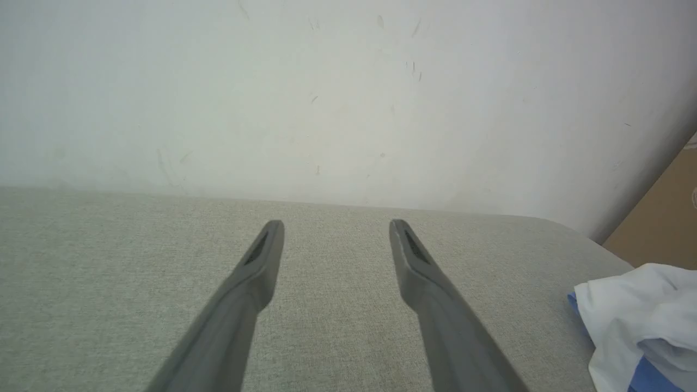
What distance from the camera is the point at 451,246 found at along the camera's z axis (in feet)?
1.074

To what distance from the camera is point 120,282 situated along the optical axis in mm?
196

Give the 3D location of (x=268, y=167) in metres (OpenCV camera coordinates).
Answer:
(-0.142, -0.040, 0.482)

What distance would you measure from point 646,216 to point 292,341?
109.7 cm

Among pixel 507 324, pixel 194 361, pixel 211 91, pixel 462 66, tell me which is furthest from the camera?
pixel 462 66

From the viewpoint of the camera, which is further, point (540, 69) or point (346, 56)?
point (540, 69)

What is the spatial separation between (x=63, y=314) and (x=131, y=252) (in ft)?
0.220

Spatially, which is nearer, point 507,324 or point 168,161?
point 507,324

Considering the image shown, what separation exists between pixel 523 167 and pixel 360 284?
603 millimetres

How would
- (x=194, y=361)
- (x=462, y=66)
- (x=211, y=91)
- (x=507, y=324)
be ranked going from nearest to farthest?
(x=194, y=361) < (x=507, y=324) < (x=211, y=91) < (x=462, y=66)

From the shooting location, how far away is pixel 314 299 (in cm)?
21.8

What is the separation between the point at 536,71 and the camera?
0.514m

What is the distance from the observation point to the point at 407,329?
20.9 centimetres

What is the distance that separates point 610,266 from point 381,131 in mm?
399

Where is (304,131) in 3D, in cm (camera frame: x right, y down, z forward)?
(-7.3, -9.8, 46.1)

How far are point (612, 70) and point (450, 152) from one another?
428mm

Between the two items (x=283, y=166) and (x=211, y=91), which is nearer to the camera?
(x=211, y=91)

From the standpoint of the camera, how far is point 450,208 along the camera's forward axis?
65.2cm

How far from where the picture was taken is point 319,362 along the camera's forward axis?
17.2 cm

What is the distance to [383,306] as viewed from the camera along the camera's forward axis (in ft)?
0.740

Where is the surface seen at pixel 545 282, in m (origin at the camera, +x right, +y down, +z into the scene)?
(0.226, 0.106, 0.298)

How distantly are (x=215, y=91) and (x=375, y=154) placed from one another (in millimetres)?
290

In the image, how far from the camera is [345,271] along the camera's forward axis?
254mm
